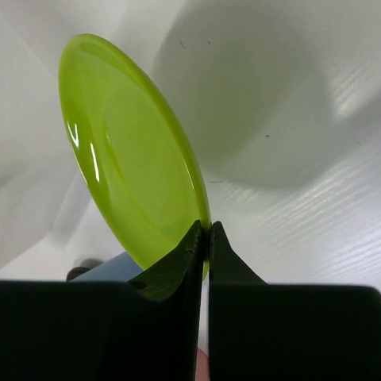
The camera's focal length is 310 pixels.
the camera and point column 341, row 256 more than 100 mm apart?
Yes

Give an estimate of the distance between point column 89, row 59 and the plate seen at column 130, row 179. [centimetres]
7.9 cm

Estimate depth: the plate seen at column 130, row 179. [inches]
8.6 in

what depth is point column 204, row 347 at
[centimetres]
6.0 cm

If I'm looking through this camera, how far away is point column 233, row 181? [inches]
9.8 in

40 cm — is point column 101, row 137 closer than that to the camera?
Yes

